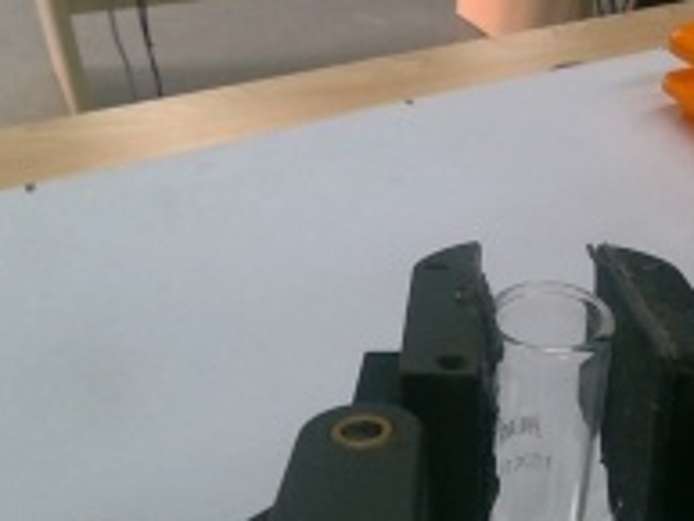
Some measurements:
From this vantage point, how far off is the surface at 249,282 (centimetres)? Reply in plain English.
The surface at 249,282 lies at roughly 32.5 cm from the camera.
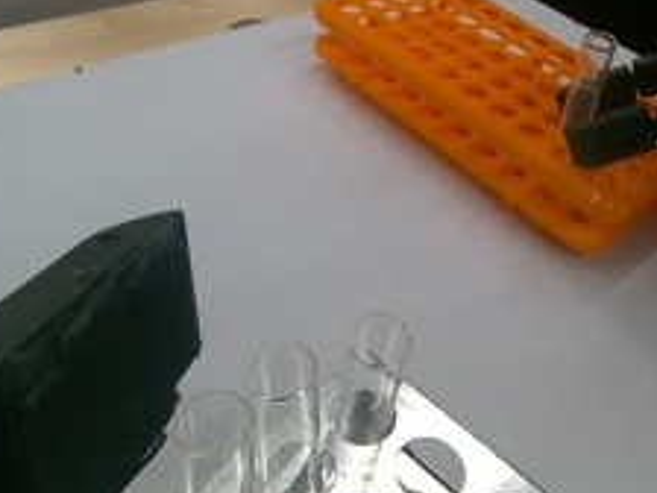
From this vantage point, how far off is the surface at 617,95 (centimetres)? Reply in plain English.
The surface at 617,95 lies at roughly 30.5 cm from the camera.
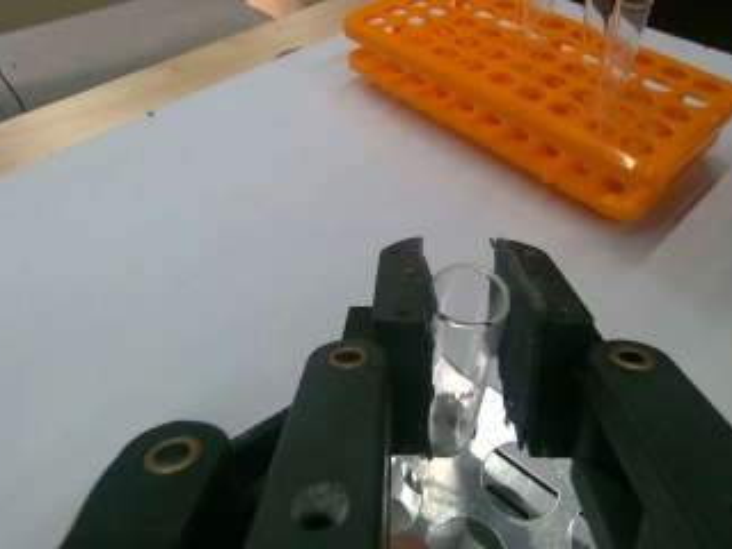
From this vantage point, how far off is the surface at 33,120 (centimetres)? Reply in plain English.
The surface at 33,120 lies at roughly 39.7 cm from the camera.
